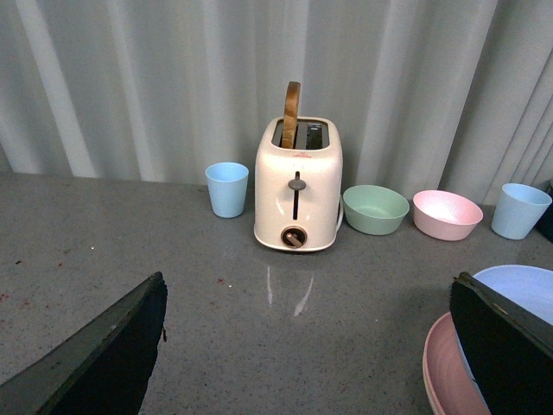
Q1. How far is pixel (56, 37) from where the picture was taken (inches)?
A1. 24.4in

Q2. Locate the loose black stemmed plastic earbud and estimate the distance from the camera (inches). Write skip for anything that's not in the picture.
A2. skip

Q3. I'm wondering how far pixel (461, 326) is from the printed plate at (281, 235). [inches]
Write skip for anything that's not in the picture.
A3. skip

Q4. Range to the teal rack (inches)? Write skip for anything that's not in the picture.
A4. skip

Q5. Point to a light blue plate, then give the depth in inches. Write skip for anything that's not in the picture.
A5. (522, 290), 16.2in

